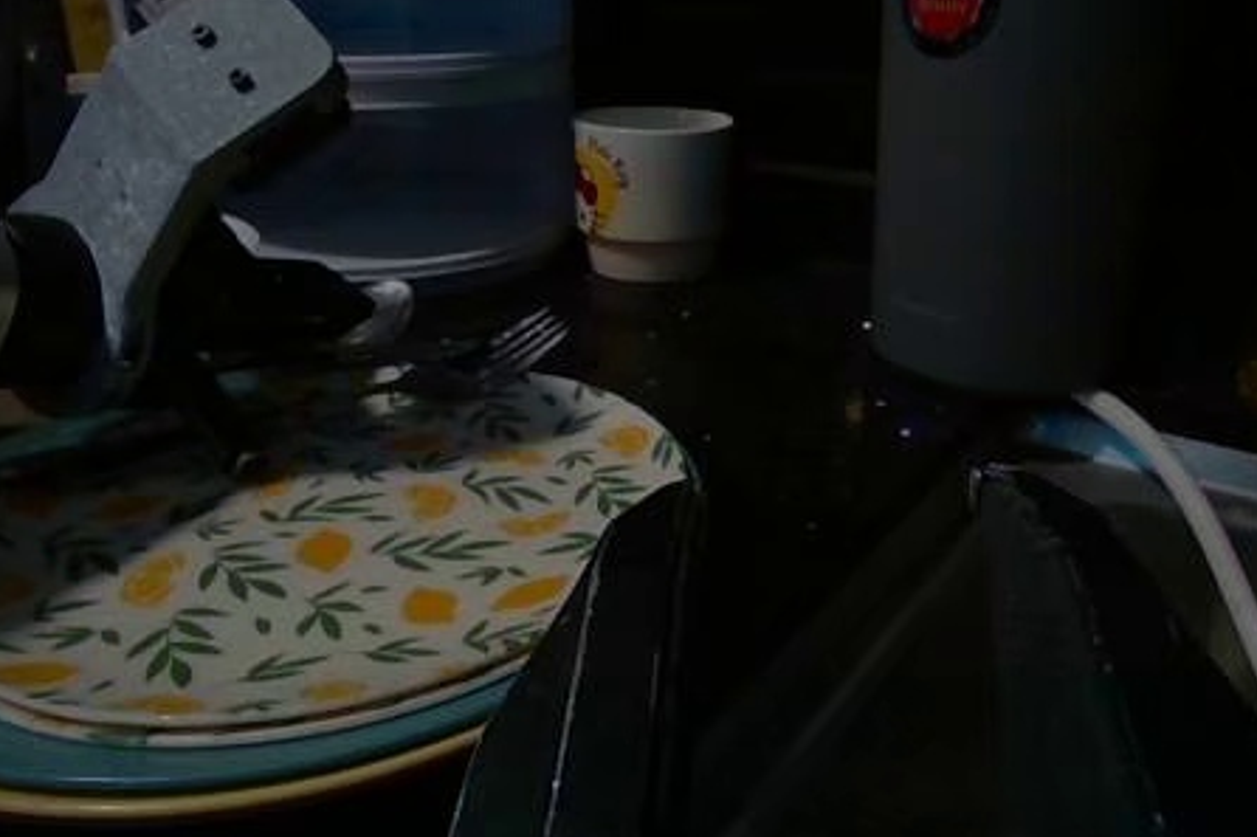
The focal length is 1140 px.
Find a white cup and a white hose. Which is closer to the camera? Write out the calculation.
White cup: at (652, 162), depth ≈ 57.0 cm
White hose: at (1241, 601), depth ≈ 33.7 cm
Depths: 33.7 < 57.0
Answer: white hose
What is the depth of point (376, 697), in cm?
24.4
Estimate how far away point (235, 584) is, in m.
0.29
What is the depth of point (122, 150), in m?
0.31
